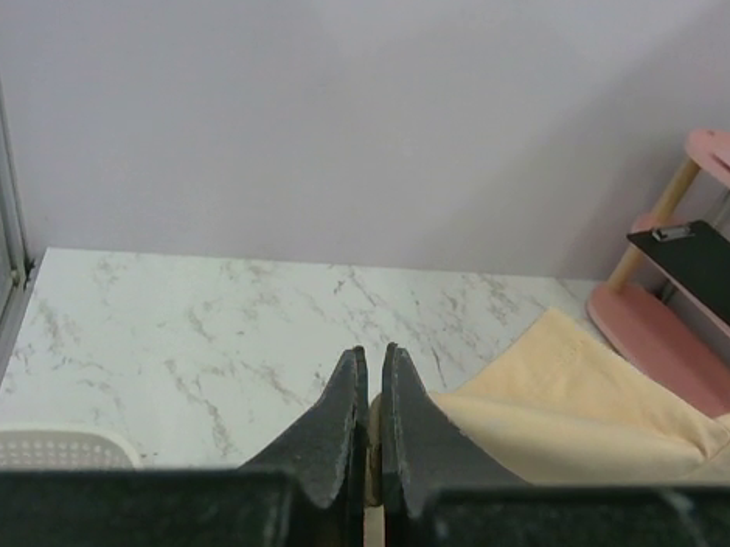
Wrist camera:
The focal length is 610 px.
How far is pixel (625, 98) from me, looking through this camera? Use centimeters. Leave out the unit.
93.7
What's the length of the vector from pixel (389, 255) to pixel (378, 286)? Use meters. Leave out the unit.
0.065
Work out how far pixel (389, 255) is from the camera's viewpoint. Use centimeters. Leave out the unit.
107.4
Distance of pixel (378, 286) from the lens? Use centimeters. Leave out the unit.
104.3
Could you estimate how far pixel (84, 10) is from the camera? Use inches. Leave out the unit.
28.9
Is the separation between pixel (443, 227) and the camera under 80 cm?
no
